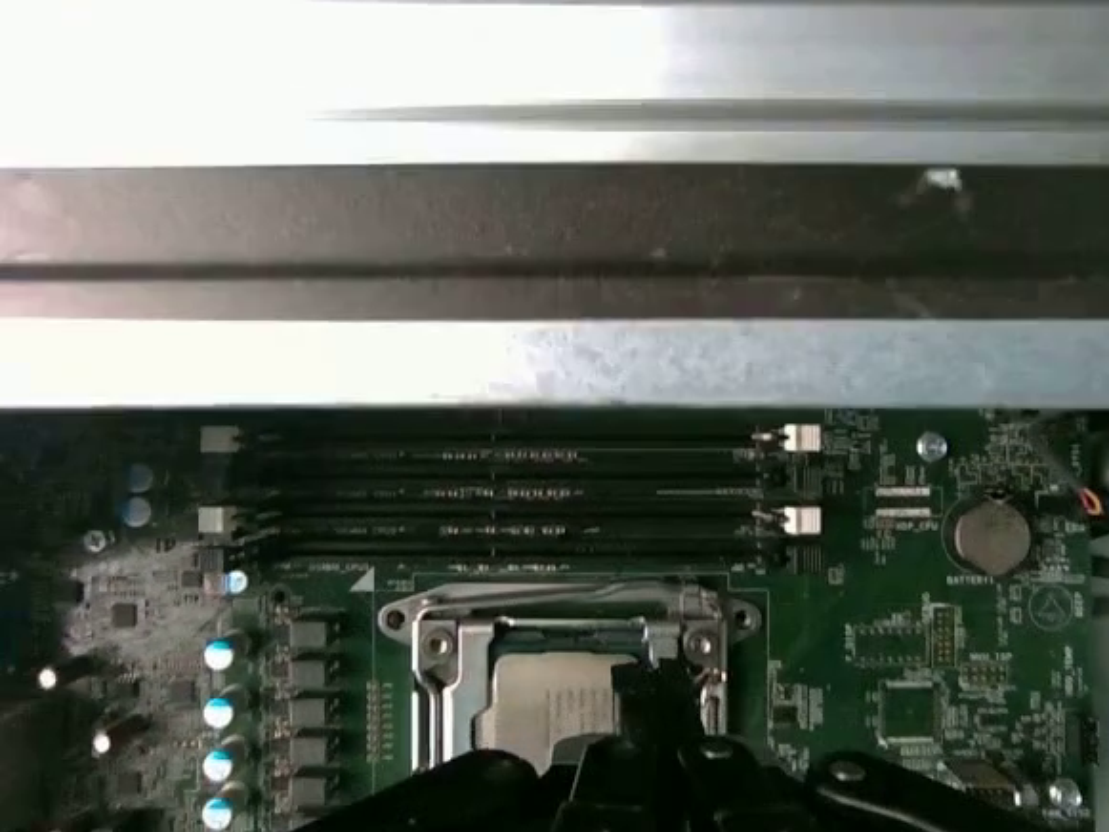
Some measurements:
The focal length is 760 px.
Looking at the front of a transparency of this image, is the round silver coin battery near x=987, y=535 on the left or right of the socket? Right.
If you extend the line from the socket through the round silver coin battery near x=987, y=535 beyond the round silver coin battery near x=987, y=535, does it keep heading left or right horizontally? Right.
